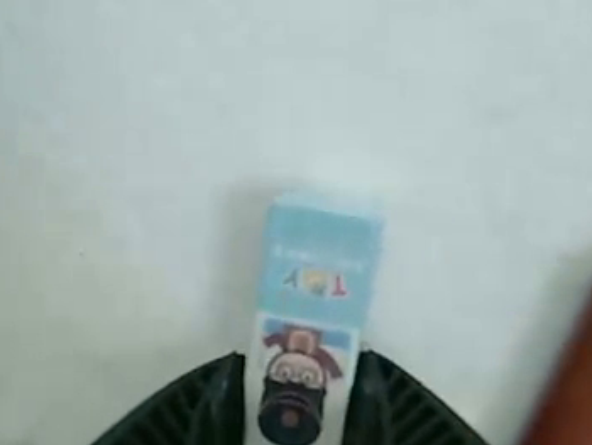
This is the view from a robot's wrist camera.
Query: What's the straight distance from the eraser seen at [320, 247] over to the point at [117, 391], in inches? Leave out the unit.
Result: 2.2
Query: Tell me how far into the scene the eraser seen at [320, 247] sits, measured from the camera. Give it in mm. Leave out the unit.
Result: 124
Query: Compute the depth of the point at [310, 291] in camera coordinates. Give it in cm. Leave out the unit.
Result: 12.4
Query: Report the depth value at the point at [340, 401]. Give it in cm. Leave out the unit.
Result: 12.5
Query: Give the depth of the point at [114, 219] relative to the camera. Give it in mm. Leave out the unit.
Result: 148
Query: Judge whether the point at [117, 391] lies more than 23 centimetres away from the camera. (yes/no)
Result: no
